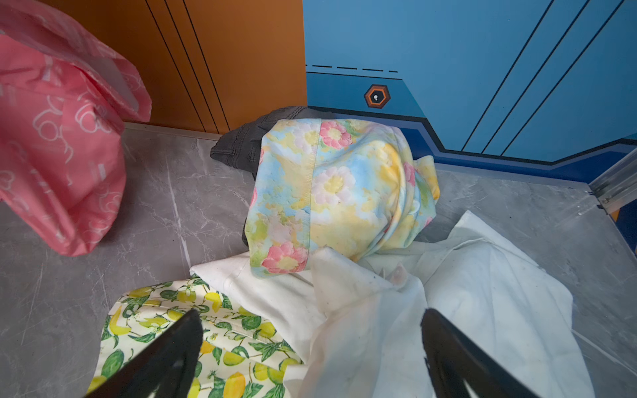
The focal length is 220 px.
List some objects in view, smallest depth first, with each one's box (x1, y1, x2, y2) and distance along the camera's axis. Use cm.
white cloth: [191, 212, 594, 398]; 12.6 cm
lemon print cloth: [89, 276, 302, 398]; 22.8 cm
lemon print cloth: [245, 119, 439, 277]; 24.3 cm
dark gray cloth: [210, 106, 335, 176]; 45.1 cm

